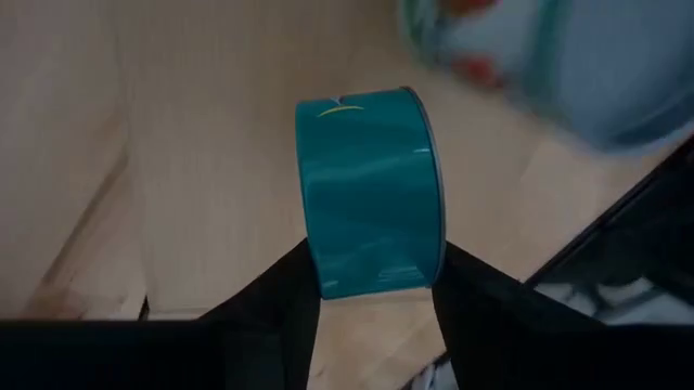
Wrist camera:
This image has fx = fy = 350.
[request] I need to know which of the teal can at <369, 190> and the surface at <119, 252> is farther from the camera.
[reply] The surface at <119, 252>.
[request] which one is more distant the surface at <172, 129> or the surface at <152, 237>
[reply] The surface at <152, 237>.
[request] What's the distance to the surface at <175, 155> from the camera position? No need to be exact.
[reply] Approximately 157 mm.
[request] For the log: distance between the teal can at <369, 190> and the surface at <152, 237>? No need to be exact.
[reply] Approximately 137 mm.
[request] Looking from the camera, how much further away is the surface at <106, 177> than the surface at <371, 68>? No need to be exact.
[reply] Approximately 31 mm.
